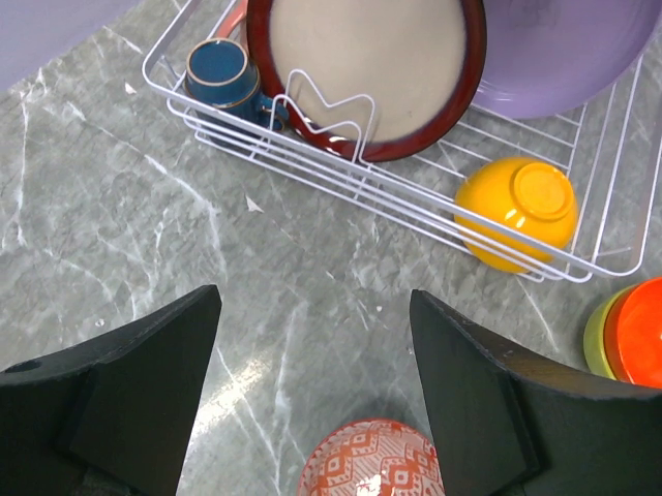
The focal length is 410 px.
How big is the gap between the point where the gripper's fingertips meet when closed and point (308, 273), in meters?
0.24

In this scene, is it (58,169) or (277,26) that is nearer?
(277,26)

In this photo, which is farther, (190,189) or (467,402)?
(190,189)

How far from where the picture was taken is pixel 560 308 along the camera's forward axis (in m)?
0.39

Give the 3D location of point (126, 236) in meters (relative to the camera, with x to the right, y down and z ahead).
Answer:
(-0.198, -0.014, 0.392)

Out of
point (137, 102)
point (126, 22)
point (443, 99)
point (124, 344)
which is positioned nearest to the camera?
point (124, 344)

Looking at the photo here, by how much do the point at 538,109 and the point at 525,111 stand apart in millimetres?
12

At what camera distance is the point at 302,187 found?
0.42 metres

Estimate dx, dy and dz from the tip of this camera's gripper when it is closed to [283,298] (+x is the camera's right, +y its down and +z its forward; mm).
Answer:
(-37, 27, 233)

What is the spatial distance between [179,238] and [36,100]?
228 mm

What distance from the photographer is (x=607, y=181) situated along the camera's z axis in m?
0.44

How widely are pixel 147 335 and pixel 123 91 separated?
1.430 ft

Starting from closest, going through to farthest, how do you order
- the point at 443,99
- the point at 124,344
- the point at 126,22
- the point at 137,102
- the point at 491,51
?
1. the point at 124,344
2. the point at 443,99
3. the point at 491,51
4. the point at 137,102
5. the point at 126,22

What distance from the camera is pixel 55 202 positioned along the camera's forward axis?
39.8 cm

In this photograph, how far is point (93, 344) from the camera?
0.295ft

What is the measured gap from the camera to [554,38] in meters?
0.37

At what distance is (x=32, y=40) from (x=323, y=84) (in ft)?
1.04

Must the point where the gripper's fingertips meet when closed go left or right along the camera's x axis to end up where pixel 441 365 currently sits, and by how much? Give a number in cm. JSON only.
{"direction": "right", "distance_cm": 3.6}

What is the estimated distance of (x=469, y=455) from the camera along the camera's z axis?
8.8 cm

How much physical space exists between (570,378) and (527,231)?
11.54 inches

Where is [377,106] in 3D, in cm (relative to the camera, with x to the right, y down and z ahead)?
(4.3, -13.2, 37.0)

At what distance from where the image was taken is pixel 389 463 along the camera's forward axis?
1.095 feet

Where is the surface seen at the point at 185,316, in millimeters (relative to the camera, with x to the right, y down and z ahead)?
(-41, 19, 116)

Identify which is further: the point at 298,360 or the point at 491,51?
the point at 491,51

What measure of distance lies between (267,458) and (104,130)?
36.4 cm

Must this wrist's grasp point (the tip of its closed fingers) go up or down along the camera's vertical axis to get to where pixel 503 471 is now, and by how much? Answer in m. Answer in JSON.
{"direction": "down", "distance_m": 0.022}

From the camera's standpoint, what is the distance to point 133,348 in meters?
0.09
